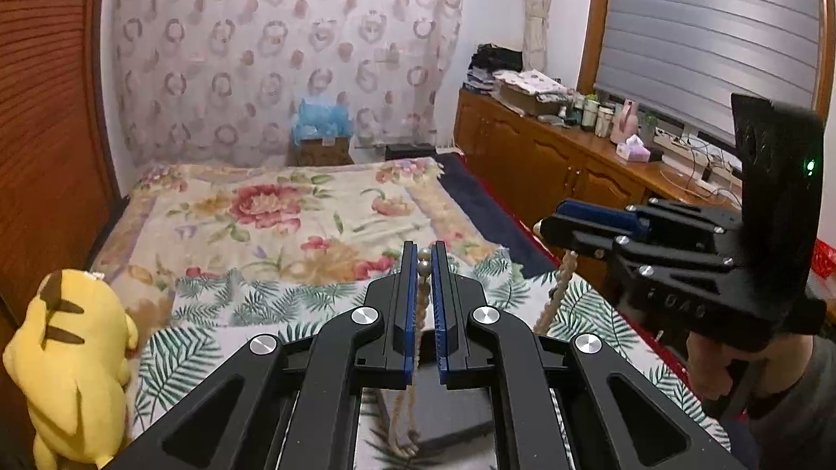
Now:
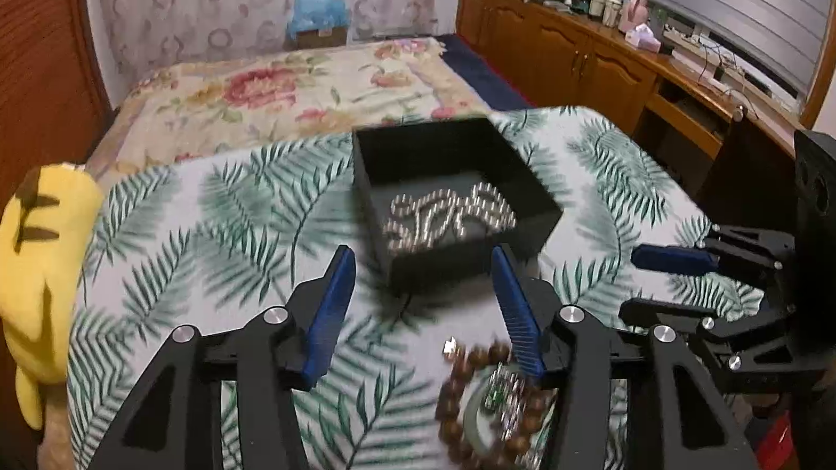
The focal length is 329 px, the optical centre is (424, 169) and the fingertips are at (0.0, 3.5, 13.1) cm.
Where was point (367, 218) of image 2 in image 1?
[377, 403]
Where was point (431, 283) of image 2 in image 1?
[426, 448]
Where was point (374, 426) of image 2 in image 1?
out of view
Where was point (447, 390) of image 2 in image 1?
out of view
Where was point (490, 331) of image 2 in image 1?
out of view
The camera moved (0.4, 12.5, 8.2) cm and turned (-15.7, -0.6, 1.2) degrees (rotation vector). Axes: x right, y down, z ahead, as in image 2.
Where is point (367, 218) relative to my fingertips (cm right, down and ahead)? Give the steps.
Match in image 1: (377, 403)
Lens distortion: too large to triangulate
Depth ≈ 25.1 cm
Right of the camera = (x − centre x) × depth ÷ focal length = (367 − 424) × 25.1 ÷ 329 = -4.3 cm
Down from the camera = (y − centre y) × depth ÷ focal length = (218 − 169) × 25.1 ÷ 329 = 3.7 cm
Offset = (right, down, depth) − fingertips = (-4.3, 3.7, 25.1) − (0.0, 3.5, 13.1) = (-4.3, 0.2, 12.0) cm
Between the fingers? no
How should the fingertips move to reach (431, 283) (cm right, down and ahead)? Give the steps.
Match in image 1: (426, 448)
Lens distortion: too large to triangulate
Depth ≈ 21.9 cm
Right of the camera ≈ 0.4 cm
Down from the camera ≈ 7.9 cm
Offset = (right, down, depth) − fingertips = (0.4, 7.9, 21.9) − (0.0, 3.5, 13.1) = (0.4, 4.4, 8.8) cm
Between the fingers? no
